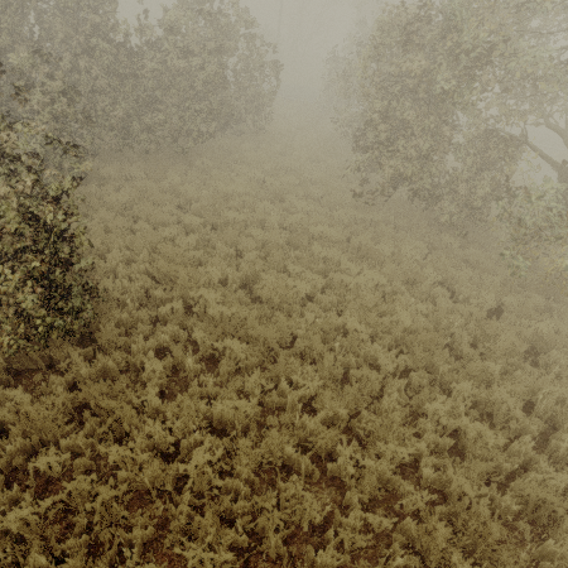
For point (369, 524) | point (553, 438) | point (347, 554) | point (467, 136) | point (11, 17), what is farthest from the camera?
point (11, 17)

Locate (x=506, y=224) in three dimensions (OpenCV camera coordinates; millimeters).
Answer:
(5327, -1403, 9680)

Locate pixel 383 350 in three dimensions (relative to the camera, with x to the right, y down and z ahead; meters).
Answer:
(1.82, 1.23, 7.30)

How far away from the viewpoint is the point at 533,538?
16.3 feet

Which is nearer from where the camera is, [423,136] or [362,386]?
[362,386]

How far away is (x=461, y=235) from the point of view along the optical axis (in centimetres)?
1157

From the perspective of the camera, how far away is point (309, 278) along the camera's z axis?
8.94m

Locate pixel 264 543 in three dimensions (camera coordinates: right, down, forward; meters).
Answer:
(-0.23, 3.05, 4.57)

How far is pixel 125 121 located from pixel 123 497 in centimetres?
1196

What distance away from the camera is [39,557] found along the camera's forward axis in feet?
13.0

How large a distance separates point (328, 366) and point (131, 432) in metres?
3.21

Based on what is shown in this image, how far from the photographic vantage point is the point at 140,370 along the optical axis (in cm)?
652

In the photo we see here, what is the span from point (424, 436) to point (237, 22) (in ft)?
48.6

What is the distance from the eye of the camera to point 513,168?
10554 mm

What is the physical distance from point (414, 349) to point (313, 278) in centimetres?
271

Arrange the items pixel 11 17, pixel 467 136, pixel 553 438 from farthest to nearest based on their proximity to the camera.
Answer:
1. pixel 11 17
2. pixel 467 136
3. pixel 553 438

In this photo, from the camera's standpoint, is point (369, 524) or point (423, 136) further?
point (423, 136)

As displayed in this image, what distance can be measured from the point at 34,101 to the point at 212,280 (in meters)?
6.16

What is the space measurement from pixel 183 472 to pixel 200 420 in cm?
93

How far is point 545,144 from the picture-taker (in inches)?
1024

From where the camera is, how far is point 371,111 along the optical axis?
1124cm

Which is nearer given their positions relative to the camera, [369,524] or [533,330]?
[369,524]

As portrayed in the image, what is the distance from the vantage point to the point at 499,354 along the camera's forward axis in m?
7.46
